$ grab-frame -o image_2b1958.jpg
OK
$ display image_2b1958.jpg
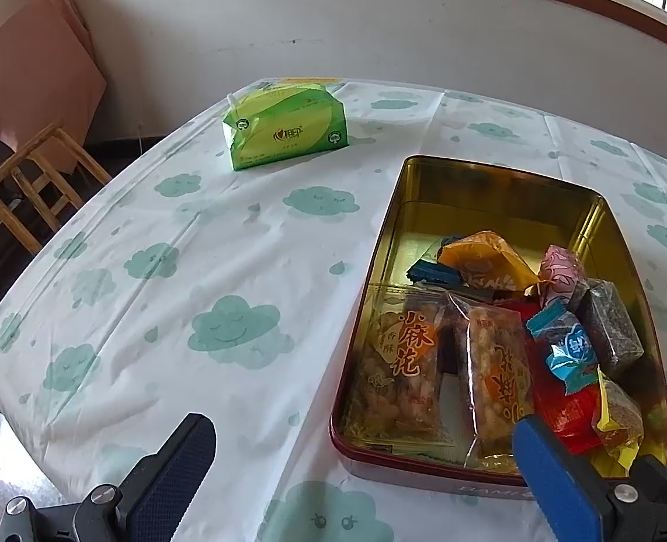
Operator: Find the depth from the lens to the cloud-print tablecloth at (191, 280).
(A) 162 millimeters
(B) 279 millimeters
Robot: (B) 279 millimeters
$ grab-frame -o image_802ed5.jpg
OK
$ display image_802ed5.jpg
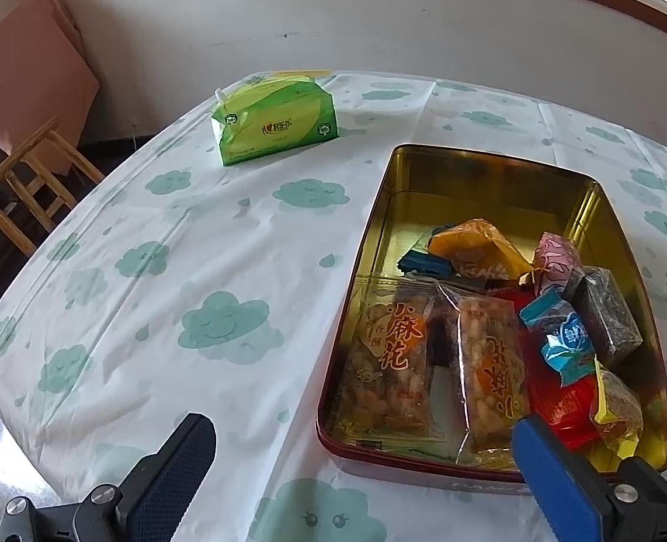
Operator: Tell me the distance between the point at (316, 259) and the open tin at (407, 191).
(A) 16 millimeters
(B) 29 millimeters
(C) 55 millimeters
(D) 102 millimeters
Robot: (D) 102 millimeters
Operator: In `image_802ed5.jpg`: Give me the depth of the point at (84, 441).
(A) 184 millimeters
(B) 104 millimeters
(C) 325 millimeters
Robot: (A) 184 millimeters
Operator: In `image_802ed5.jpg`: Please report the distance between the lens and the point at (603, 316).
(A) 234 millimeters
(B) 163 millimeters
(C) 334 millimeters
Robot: (B) 163 millimeters
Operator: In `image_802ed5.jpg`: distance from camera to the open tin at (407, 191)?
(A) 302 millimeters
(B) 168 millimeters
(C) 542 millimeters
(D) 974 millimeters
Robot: (A) 302 millimeters
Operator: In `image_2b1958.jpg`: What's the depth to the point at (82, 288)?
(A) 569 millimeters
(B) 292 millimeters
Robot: (B) 292 millimeters
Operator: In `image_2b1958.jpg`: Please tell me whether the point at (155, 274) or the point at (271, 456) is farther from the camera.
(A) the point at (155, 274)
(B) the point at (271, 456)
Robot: (A) the point at (155, 274)
